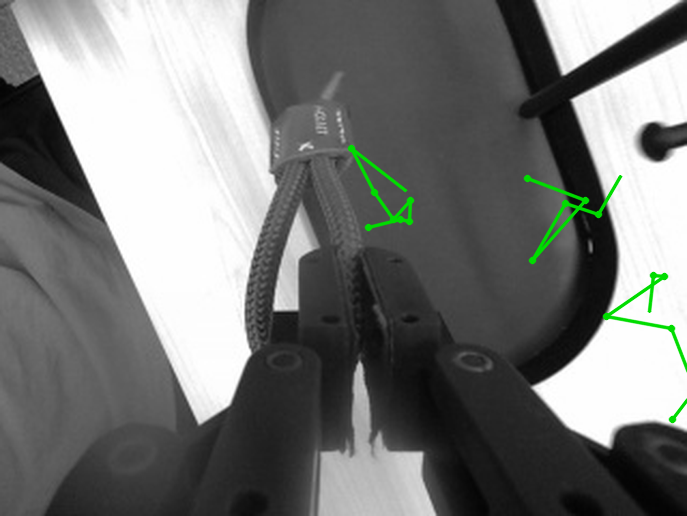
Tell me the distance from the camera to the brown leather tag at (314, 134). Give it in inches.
5.7 inches.
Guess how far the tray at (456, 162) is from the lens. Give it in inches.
11.4 inches.
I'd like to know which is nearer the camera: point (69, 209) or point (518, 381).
Point (518, 381).
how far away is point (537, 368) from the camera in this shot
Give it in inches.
11.4 inches.
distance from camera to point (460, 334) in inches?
11.9 inches.
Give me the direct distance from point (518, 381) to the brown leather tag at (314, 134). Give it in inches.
4.0 inches.
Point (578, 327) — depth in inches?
11.2 inches.
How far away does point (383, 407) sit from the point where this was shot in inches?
3.2 inches.
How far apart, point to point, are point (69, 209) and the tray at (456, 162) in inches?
11.8 inches.
